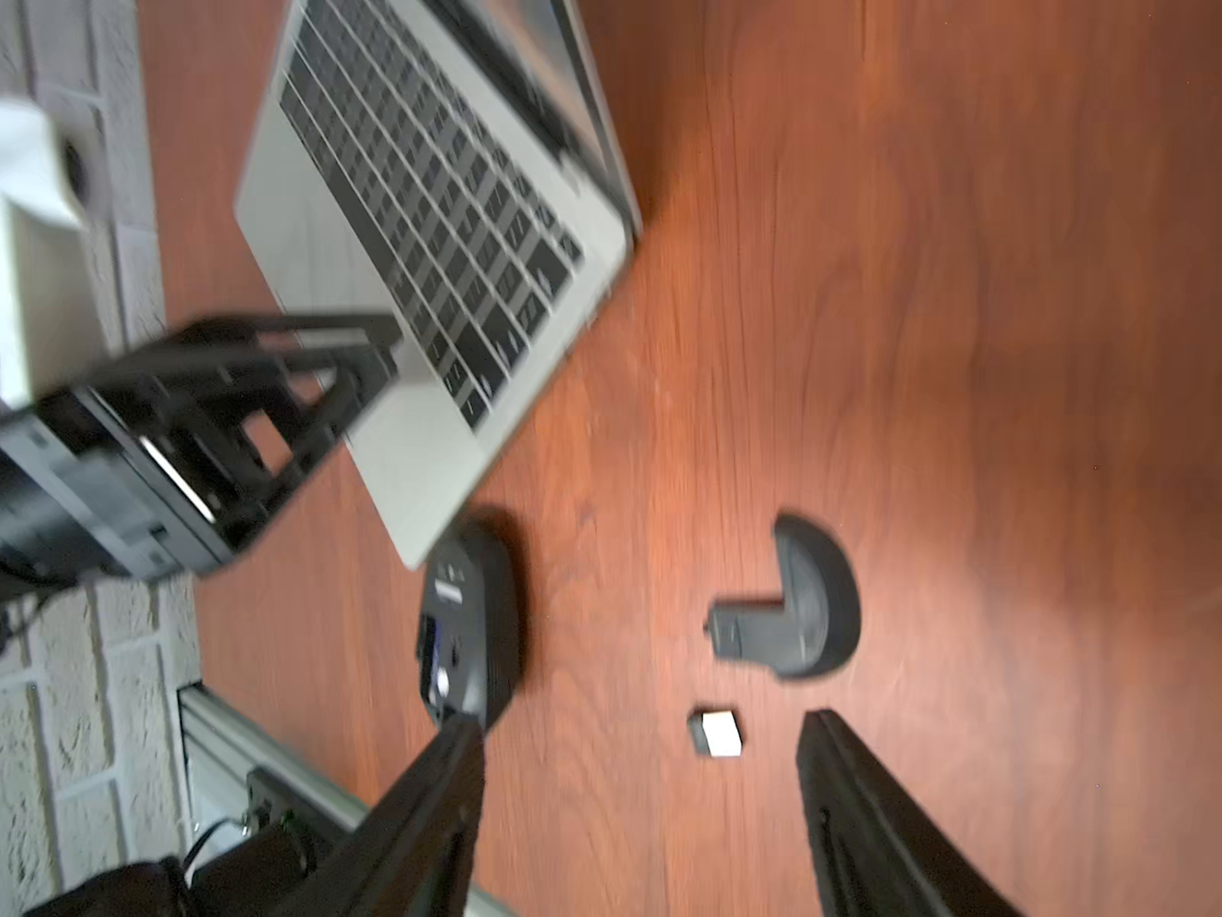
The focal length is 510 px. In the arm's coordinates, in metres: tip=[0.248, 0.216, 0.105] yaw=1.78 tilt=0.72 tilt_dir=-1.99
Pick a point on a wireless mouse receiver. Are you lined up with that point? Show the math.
Wireless mouse receiver: at (716, 732)
Spot straight below the gripper: (815, 603)
Offset right in the picture ≈ -0.039 m
Offset up in the picture ≈ -0.056 m
Picture right, in the arm's axes = (cos(yaw), sin(yaw)) = (cos(1.78), sin(1.78)) = (-0.208, 0.978)
Picture up, in the arm's axes = (-sin(yaw), cos(yaw)) = (-0.978, -0.208)
Move = offset right × picture right + offset up × picture up = -0.039 × (-0.208, 0.978) + (-0.056) × (-0.978, -0.208) = (0.063, -0.026) m
Goal = tip + move = (0.248, 0.216) + (0.063, -0.026) = (0.311, 0.190) m
Distance to move = √(0.063² + (-0.026)²) = 0.068 m
Lined up (within 0.02 m)? 0.068 ≥ 0.02, so no
